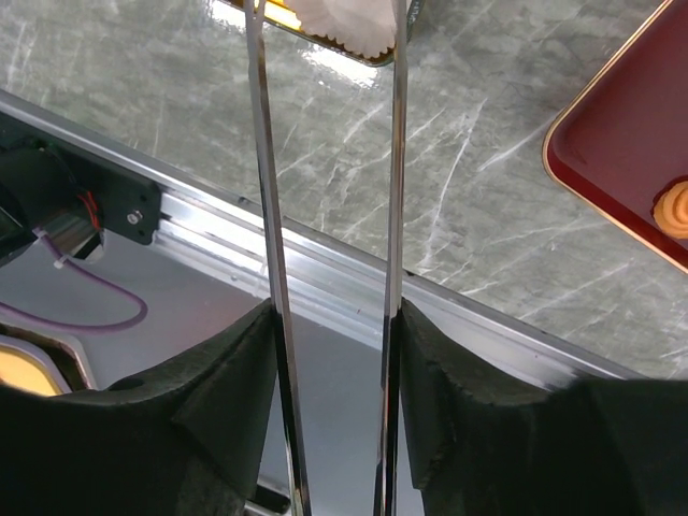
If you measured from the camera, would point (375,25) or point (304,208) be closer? point (375,25)
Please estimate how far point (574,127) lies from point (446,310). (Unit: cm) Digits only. 17.6
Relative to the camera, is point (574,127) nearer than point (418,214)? yes
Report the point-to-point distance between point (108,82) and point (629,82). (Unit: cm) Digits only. 35.9
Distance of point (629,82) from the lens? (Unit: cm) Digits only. 24.2
